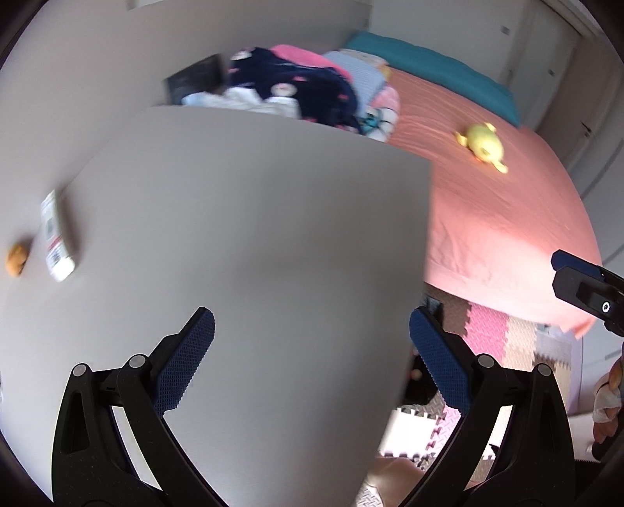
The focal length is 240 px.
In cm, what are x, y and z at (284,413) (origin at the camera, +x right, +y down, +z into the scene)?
(-1.9, 10.7, 12.9)

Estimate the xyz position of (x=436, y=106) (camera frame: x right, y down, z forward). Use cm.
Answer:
(64.1, -74.7, 98.1)

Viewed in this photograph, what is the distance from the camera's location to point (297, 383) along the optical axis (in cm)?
14.0

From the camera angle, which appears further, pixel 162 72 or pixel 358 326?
pixel 162 72

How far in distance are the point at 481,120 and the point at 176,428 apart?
1.67 metres

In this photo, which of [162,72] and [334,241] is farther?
[162,72]

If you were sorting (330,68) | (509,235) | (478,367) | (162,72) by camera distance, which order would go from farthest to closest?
1. (509,235)
2. (330,68)
3. (162,72)
4. (478,367)

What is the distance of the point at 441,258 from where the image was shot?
30.53 inches

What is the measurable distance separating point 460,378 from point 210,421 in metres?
0.15

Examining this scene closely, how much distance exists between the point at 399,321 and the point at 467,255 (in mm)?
723

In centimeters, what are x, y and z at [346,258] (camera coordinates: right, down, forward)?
(2.6, 0.7, 18.8)

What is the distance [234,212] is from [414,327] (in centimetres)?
16.9

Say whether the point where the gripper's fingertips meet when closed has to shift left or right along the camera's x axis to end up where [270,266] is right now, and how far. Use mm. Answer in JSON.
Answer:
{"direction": "left", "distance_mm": 33}

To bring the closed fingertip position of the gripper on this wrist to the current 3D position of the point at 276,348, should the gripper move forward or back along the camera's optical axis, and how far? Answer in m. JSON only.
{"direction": "forward", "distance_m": 0.020}

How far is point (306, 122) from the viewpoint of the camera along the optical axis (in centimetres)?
28.3

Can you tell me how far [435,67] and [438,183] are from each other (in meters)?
1.22

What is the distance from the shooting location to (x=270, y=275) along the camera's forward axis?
0.18 metres

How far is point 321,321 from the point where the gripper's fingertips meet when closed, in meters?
0.04

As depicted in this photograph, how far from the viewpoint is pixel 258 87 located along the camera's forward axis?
1.364 feet

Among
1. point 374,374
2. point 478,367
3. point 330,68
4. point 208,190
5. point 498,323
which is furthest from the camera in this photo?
point 498,323

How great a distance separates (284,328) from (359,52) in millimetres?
1618

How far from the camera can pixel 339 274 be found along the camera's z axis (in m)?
0.18

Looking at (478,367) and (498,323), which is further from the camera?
(498,323)

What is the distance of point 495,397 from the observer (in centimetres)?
4.6

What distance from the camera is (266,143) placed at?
255mm

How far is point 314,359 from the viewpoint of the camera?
14.9cm

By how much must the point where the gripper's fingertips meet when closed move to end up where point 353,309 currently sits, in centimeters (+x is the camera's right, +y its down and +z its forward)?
(2.9, 0.9, 3.8)
